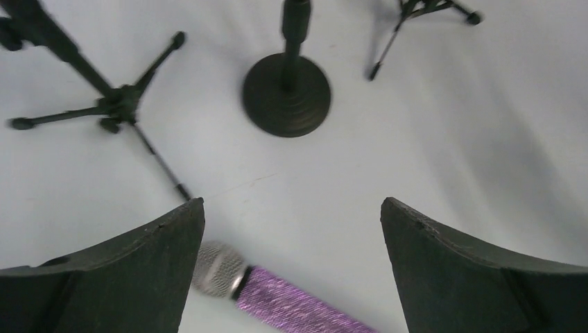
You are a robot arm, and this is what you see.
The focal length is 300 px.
Operator: Is the target, the tripod stand at column 29, row 26, left or right of where the fingers are?
Robot: left
